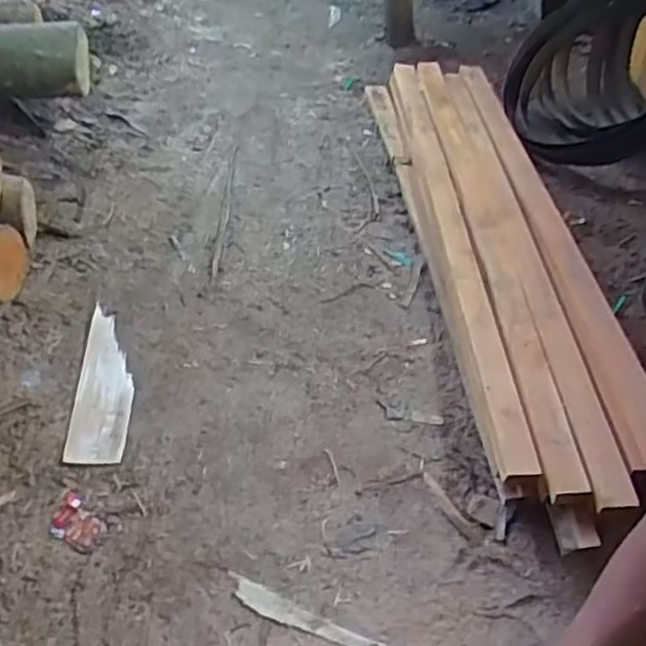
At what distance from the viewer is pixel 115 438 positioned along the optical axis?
1770 millimetres

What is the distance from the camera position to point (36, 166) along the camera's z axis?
7.650 feet

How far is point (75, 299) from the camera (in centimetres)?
204.8

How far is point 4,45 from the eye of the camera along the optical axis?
2068mm

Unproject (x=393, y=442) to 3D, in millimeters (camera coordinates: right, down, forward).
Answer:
(175, 294, 1745)

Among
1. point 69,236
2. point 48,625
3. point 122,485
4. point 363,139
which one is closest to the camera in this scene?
point 48,625

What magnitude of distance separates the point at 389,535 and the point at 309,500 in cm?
20.7

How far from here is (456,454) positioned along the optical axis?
1.713 meters

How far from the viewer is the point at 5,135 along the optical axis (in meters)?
2.395

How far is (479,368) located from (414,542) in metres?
0.432

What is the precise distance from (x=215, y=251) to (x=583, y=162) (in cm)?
121.2

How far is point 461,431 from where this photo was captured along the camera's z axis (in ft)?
5.733

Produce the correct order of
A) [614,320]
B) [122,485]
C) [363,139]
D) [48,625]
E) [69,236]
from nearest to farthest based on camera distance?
[48,625] < [122,485] < [614,320] < [69,236] < [363,139]

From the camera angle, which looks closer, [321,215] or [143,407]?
[143,407]

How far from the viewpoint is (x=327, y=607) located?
152.9 cm

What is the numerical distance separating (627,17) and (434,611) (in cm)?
199.9

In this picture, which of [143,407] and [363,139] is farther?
[363,139]

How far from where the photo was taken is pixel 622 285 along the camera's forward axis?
77.61 inches

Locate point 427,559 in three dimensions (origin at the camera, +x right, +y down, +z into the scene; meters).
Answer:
(0.235, 0.529, 1.571)

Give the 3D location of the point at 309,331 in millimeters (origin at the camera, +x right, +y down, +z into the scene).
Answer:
(-35, 24, 1942)

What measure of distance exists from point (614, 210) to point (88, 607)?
5.972ft

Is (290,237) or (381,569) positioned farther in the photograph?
(290,237)

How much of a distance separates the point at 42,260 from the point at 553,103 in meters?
1.777
